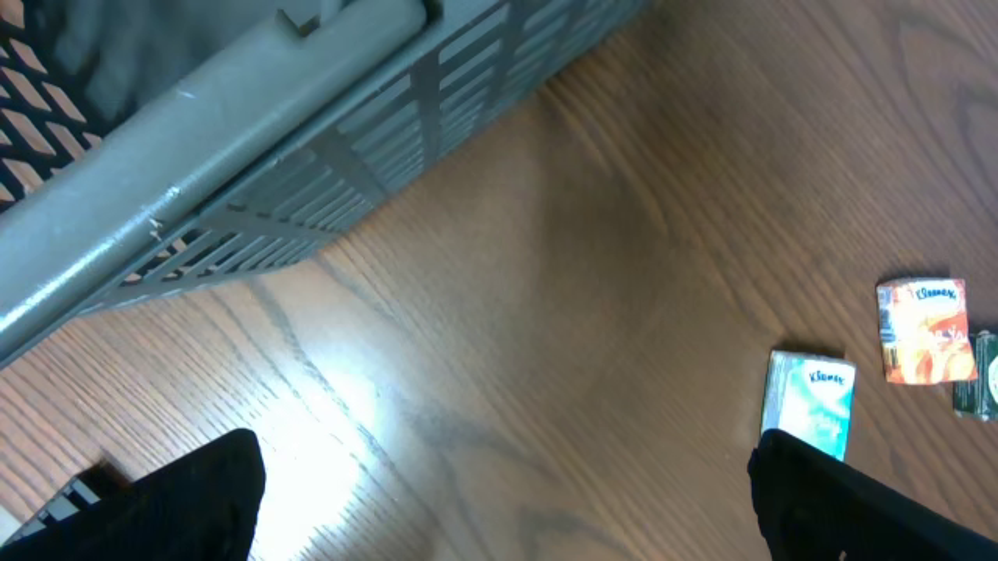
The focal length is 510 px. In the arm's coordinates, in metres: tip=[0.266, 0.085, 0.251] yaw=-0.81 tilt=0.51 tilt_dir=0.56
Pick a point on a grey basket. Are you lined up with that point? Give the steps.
Grey basket: pixel (209, 195)
Going straight down, the gripper lands at: (459, 345)
Offset right in the picture ≈ -0.066 m
Offset up in the picture ≈ 0.055 m
Picture right, in the arm's axes = (cos(yaw), sin(yaw)) = (cos(-0.81), sin(-0.81)) = (0.689, -0.724)
Picture up, in the arm's axes = (-sin(yaw), cos(yaw)) = (0.724, 0.689)
Move = offset right · picture right + offset up · picture up = -0.066 · (0.689, -0.724) + 0.055 · (0.724, 0.689) = (-0.006, 0.086) m
New position = tip + move = (0.266, 0.085) + (-0.006, 0.086) = (0.260, 0.171) m
Length of the move = √((-0.006)² + 0.086²) = 0.086 m
Lined up (within 0.02 m)? 0.086 ≥ 0.02, so no
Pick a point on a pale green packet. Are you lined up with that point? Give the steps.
Pale green packet: pixel (808, 381)
Going straight down, the gripper lands at: (459, 345)
Offset right in the picture ≈ 0.237 m
Offset up in the picture ≈ -0.021 m
Picture right, in the arm's axes = (cos(yaw), sin(yaw)) = (cos(-0.81), sin(-0.81)) = (0.689, -0.724)
Picture up, in the arm's axes = (-sin(yaw), cos(yaw)) = (0.724, 0.689)
Move = offset right · picture right + offset up · picture up = 0.237 · (0.689, -0.724) + (-0.021) · (0.724, 0.689) = (0.148, -0.186) m
New position = tip + move = (0.266, 0.085) + (0.148, -0.186) = (0.414, -0.101) m
Length of the move = √(0.148² + (-0.186)²) = 0.238 m
Lined up (within 0.02 m)? 0.238 ≥ 0.02, so no
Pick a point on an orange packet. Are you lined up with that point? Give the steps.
Orange packet: pixel (923, 303)
Going straight down, the gripper lands at: (459, 345)
Offset right in the picture ≈ 0.326 m
Offset up in the picture ≈ 0.033 m
Picture right, in the arm's axes = (cos(yaw), sin(yaw)) = (cos(-0.81), sin(-0.81)) = (0.689, -0.724)
Picture up, in the arm's axes = (-sin(yaw), cos(yaw)) = (0.724, 0.689)
Move = offset right · picture right + offset up · picture up = 0.326 · (0.689, -0.724) + 0.033 · (0.724, 0.689) = (0.249, -0.213) m
New position = tip + move = (0.266, 0.085) + (0.249, -0.213) = (0.515, -0.128) m
Length of the move = √(0.249² + (-0.213)²) = 0.328 m
Lined up (within 0.02 m)? 0.328 ≥ 0.02, so no
